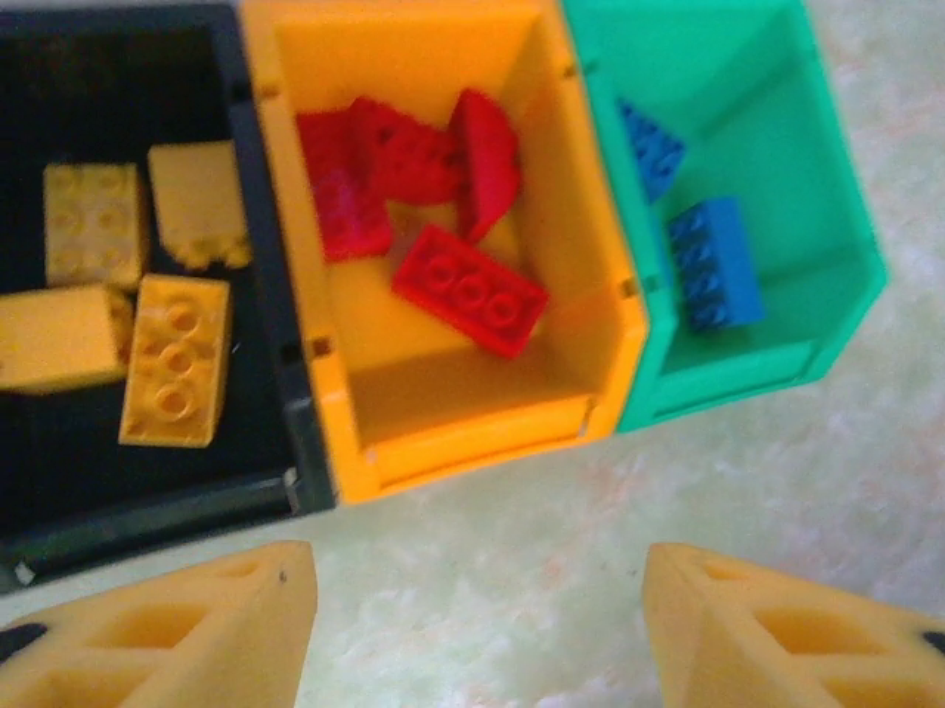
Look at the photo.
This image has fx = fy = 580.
Seen from the gripper's frame, the fingertips reach the green bin at (768, 133) by moving 13.9cm right, 2.9cm up and 23.1cm forward.
